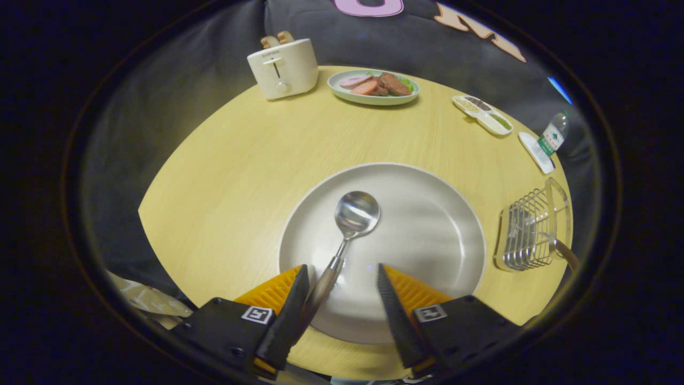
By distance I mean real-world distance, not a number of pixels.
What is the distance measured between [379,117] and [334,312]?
33.7 centimetres

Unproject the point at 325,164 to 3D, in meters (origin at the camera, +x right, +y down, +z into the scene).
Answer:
(-0.027, -0.053, 0.231)

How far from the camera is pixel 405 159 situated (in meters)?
0.23

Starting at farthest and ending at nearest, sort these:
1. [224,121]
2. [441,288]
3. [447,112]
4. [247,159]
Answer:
1. [224,121]
2. [447,112]
3. [247,159]
4. [441,288]

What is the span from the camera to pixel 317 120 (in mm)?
285

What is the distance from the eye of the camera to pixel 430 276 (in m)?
0.15

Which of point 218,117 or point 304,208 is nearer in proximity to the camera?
point 304,208

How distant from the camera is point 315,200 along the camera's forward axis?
17.5 centimetres

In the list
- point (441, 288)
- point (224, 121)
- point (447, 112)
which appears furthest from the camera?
point (224, 121)

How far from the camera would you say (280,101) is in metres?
0.34

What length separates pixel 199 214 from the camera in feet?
0.68

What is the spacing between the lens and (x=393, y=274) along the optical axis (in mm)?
123

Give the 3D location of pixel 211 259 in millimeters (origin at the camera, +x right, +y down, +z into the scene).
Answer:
(-186, 95, 175)

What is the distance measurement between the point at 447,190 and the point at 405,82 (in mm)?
361

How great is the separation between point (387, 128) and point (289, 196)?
0.656 ft

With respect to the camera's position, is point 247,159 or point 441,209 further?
point 247,159

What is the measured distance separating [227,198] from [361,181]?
194 mm

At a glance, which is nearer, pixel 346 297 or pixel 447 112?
pixel 346 297

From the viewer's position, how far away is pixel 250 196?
21.5cm

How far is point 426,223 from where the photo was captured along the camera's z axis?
0.574 ft

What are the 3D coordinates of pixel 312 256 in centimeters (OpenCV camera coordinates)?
(-3.4, 6.6, 16.5)

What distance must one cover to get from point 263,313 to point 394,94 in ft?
1.39

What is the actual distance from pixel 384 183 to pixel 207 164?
12.63 inches
